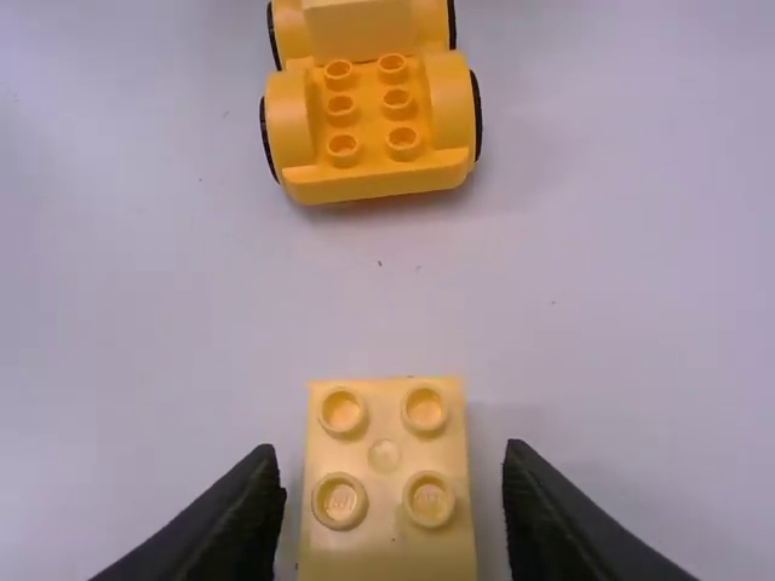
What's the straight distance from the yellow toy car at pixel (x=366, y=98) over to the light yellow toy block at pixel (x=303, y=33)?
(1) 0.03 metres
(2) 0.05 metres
1
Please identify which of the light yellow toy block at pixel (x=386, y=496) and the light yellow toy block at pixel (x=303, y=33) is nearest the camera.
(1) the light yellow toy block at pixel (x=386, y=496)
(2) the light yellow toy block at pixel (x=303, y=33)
1
